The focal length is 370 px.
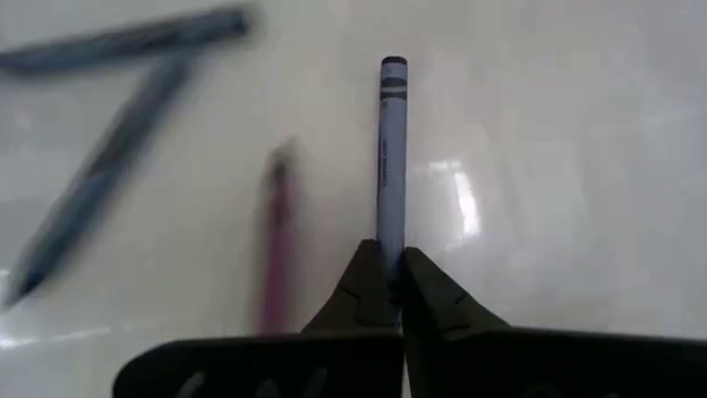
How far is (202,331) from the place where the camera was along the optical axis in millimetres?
104

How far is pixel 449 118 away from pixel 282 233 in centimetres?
6.2

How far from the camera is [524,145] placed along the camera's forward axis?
11.4cm

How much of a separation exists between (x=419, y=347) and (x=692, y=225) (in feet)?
0.331

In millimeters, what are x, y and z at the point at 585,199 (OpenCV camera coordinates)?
(72, 0, 112)

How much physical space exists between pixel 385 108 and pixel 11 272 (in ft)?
0.384

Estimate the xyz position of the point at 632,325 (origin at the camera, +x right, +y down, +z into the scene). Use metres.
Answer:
(0.083, 0.038, 0.107)

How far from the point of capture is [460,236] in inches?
4.30

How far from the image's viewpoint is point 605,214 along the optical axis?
111 mm

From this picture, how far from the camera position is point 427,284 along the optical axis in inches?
3.10

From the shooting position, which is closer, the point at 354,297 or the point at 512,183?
the point at 354,297

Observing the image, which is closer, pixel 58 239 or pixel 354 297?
pixel 354 297

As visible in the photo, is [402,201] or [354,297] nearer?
[354,297]

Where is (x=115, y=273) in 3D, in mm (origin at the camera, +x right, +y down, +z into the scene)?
(-69, 22, 106)

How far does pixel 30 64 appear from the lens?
11.4cm

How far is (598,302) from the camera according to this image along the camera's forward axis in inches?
4.23

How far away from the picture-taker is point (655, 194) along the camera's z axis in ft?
0.369

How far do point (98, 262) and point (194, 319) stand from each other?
33 mm

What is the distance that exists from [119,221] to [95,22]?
6.4 cm

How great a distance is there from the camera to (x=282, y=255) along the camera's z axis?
0.352 feet

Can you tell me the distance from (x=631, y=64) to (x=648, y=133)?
24mm
